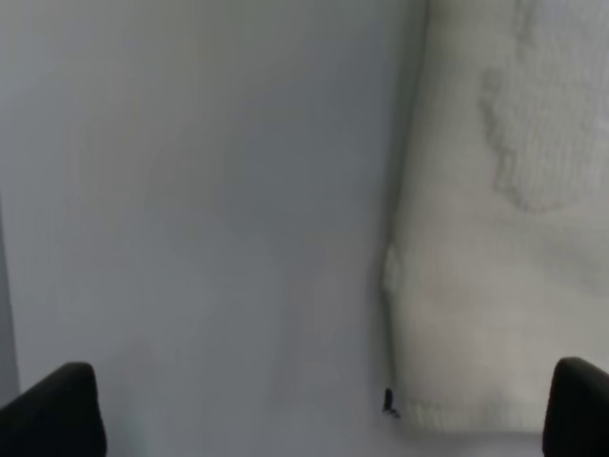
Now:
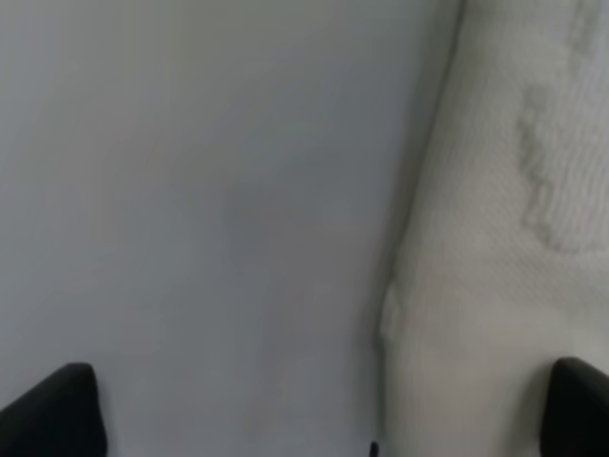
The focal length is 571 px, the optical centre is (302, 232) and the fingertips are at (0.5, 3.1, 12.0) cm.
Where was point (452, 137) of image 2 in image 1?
[430, 116]
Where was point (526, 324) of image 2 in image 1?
[508, 277]
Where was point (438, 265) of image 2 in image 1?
[427, 227]
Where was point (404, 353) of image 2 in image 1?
[406, 304]
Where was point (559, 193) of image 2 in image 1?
[521, 160]
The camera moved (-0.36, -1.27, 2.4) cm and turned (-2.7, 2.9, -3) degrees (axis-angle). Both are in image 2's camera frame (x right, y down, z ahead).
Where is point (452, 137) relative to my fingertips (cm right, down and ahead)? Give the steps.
Match in image 1: (430, 116)
Lens distortion: small
Without the rotation = (430, 116) rotated by (2.7, -2.9, 3) degrees = (408, 95)
Parallax in x = 408 - 452 = -44 px
Pixels from centre = 408 - 302 = 106 px
Depth = (focal length * move right - pixels from centre * move ahead) / parallax = (571 * (-0.36) - 106 * 2.4) / (-44) = (-205.56 - 254.4) / (-44) = -459.96 / (-44) = 10.5 cm
Right of the camera = (x - centre x) * depth / focal length = (452 - 302) * 10.5 / 571 = 2.8 cm
Down from the camera = (y - centre y) * depth / focal length = (137 - 232) * 10.5 / 571 = -1.7 cm
From the fingertips = (right, down, depth) - fingertips = (2.8, -1.7, 10.5) - (0.5, 3.1, 12.0) = (2.3, -4.8, -1.5) cm
Would closing now pinch that exact spot? no
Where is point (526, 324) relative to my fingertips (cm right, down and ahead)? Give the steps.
Match in image 1: (508, 277)
Lens distortion: small
Without the rotation = (508, 277) rotated by (2.7, -2.9, 3) degrees = (473, 259)
Parallax in y = 259 - 324 = -65 px
Pixels from centre = 259 - 232 = 27 px
Depth = (focal length * move down - pixels from centre * move ahead) / parallax = (571 * (-1.27) - 27 * 2.4) / (-65) = (-725.17 - 64.8) / (-65) = -789.97 / (-65) = 12.2 cm
Right of the camera = (x - centre x) * depth / focal length = (526 - 302) * 12.2 / 571 = 4.8 cm
Down from the camera = (y - centre y) * depth / focal length = (324 - 232) * 12.2 / 571 = 2.0 cm
From the fingertips = (right, down, depth) - fingertips = (4.8, 2.0, 12.2) - (0.5, 3.1, 12.0) = (4.3, -1.1, 0.2) cm
Would closing now pinch that exact spot? maybe
